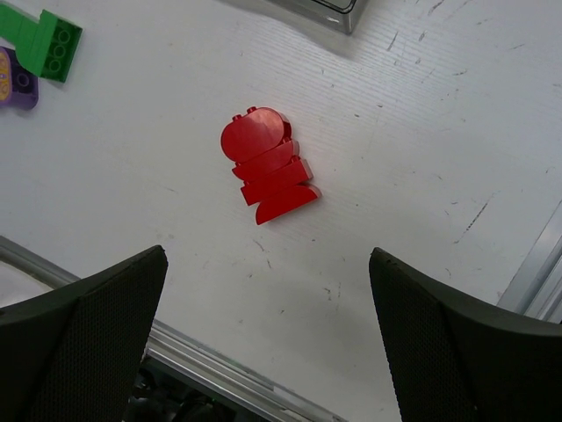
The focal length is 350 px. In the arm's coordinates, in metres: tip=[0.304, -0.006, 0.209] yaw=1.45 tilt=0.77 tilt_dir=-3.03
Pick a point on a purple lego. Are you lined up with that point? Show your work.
Purple lego: at (18, 83)
Where the gripper would land, going straight down: (320, 204)
Gap right in the picture ~ -0.329 m
Gap up in the picture ~ 0.125 m
Picture right, in the arm's axes = (cos(yaw), sin(yaw)) = (cos(1.45), sin(1.45)) = (0.121, 0.993)
Picture up, in the arm's axes = (-sin(yaw), cos(yaw)) = (-0.993, 0.121)
Move = gap right * picture right + gap up * picture up = -0.329 * (0.121, 0.993) + 0.125 * (-0.993, 0.121) = (-0.164, -0.312) m
Goal = tip + move = (0.304, -0.006) + (-0.164, -0.312) = (0.140, -0.318) m
Length of the move = sqrt((-0.164)**2 + (-0.312)**2) = 0.352 m
Lined up (within 0.02 m)? 0.352 >= 0.02, so no
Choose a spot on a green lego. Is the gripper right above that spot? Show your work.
Green lego: at (46, 44)
Where the gripper would land, going straight down: (320, 204)
Gap right in the picture ~ -0.278 m
Gap up in the picture ~ 0.159 m
Picture right, in the arm's axes = (cos(yaw), sin(yaw)) = (cos(1.45), sin(1.45)) = (0.121, 0.993)
Picture up, in the arm's axes = (-sin(yaw), cos(yaw)) = (-0.993, 0.121)
Move = gap right * picture right + gap up * picture up = -0.278 * (0.121, 0.993) + 0.159 * (-0.993, 0.121) = (-0.192, -0.257) m
Goal = tip + move = (0.304, -0.006) + (-0.192, -0.257) = (0.112, -0.263) m
Length of the move = sqrt((-0.192)**2 + (-0.257)**2) = 0.321 m
Lined up (within 0.02 m)? 0.321 >= 0.02, so no
